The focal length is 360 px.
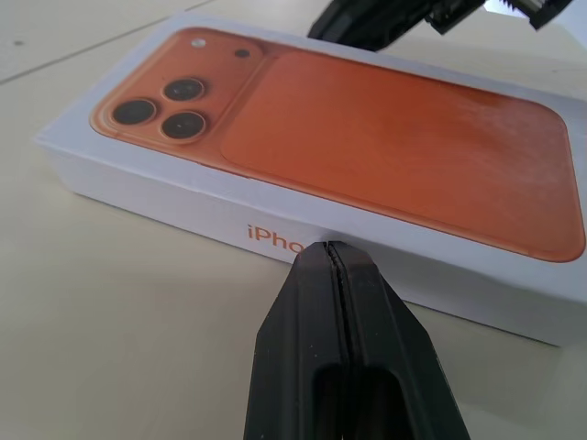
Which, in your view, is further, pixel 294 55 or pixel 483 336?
pixel 294 55

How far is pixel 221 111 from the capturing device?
12.3 cm

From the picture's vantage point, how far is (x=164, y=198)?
11.0 cm

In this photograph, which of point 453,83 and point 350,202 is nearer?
point 350,202

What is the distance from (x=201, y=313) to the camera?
105mm

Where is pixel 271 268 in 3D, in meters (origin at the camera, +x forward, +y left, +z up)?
(0.118, 0.007, -0.015)

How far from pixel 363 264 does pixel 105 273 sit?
0.082m

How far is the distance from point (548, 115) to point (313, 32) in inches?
4.18

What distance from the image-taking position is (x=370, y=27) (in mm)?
161

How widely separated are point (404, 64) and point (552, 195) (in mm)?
76

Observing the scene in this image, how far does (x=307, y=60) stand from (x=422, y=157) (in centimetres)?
6.5

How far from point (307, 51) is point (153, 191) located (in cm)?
8.7

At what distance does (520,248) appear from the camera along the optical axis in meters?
0.093

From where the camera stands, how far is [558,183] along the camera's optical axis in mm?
109

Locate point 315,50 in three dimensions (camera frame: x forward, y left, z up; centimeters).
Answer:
(14.9, -0.9, 7.1)

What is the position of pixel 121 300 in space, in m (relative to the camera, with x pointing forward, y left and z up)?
(0.106, 0.051, -0.023)

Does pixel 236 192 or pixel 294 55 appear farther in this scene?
pixel 294 55

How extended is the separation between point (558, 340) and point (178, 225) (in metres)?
0.122

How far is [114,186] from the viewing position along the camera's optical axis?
4.64 inches

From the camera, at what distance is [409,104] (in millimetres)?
130

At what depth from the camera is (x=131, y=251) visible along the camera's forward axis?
0.119 m
